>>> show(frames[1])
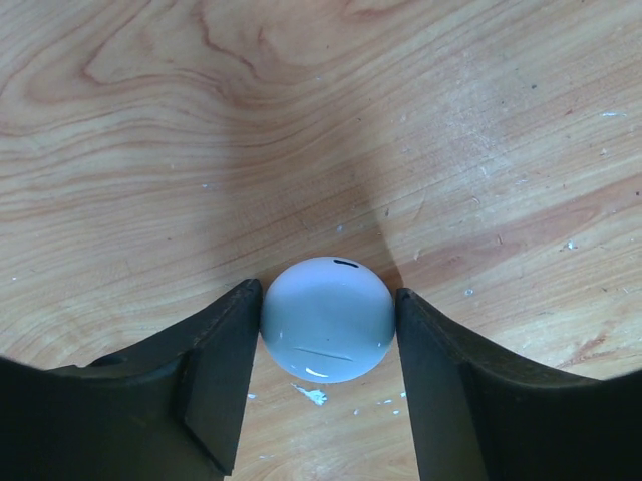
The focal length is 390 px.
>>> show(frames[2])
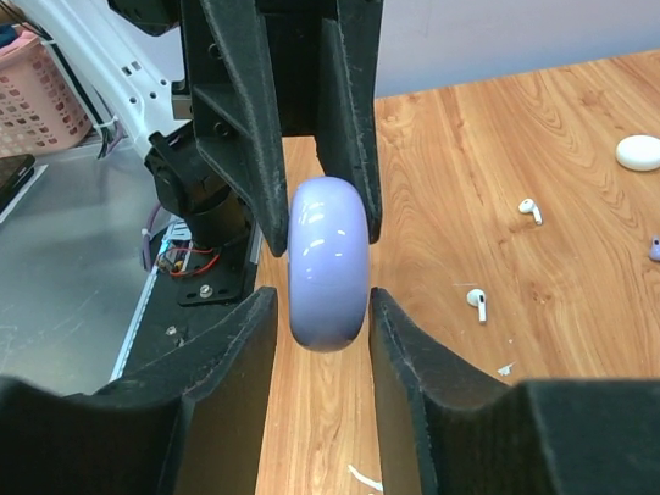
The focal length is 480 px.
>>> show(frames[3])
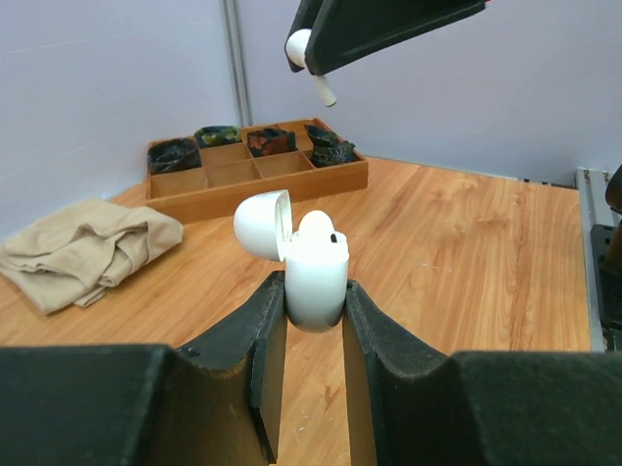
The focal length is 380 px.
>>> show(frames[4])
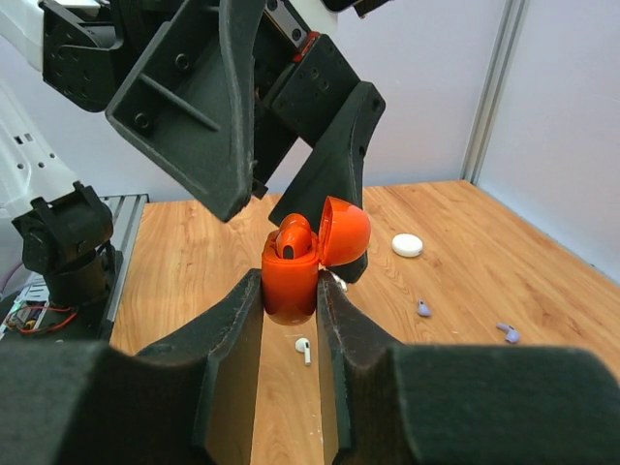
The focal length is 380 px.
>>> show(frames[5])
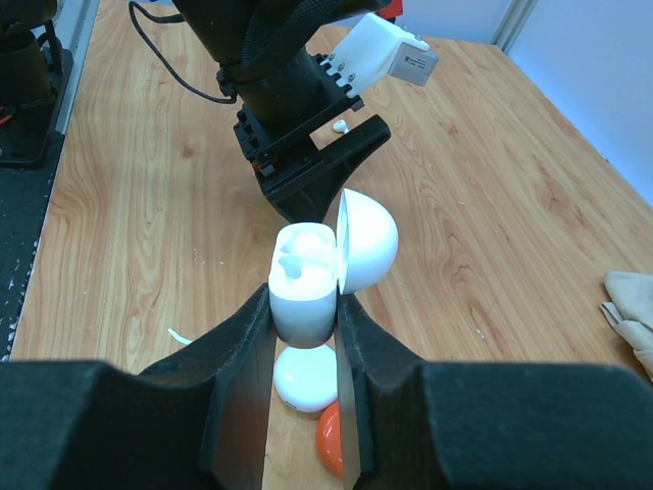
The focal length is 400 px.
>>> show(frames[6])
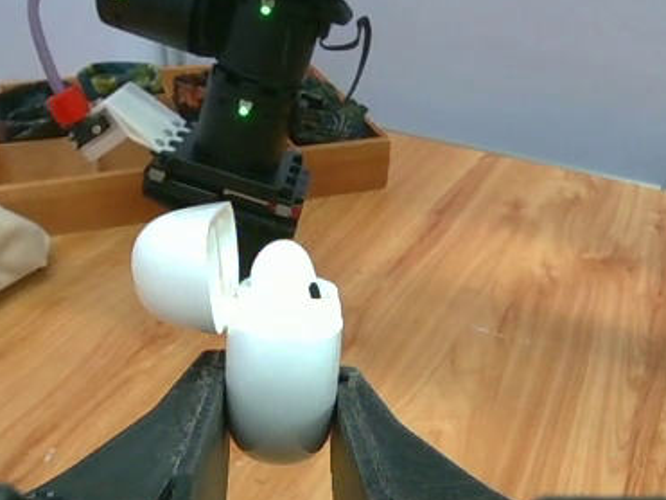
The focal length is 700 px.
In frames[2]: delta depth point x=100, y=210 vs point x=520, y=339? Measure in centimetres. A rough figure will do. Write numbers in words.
twenty-seven centimetres
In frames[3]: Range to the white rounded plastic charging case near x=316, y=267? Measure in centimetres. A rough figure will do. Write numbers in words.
eleven centimetres
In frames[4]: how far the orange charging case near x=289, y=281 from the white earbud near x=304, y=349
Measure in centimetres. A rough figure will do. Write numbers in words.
thirty-two centimetres
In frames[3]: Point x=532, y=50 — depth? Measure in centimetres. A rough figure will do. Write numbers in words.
sixty-two centimetres
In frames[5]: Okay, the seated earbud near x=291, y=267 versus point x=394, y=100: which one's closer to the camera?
the seated earbud near x=291, y=267
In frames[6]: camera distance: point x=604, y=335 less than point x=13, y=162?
yes
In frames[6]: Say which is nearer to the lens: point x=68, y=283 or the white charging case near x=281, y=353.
the white charging case near x=281, y=353
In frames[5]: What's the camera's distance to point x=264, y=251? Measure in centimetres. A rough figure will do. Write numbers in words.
thirty-five centimetres
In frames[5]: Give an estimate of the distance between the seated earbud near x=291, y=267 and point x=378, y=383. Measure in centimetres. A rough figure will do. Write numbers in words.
seven centimetres
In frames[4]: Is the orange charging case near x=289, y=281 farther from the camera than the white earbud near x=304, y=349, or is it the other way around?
the white earbud
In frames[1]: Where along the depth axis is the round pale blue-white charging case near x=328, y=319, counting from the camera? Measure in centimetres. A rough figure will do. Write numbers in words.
thirteen centimetres
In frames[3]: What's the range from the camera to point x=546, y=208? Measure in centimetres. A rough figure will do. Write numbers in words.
fifty-seven centimetres
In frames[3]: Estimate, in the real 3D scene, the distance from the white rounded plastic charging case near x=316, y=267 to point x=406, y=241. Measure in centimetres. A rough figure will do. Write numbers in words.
forty-two centimetres
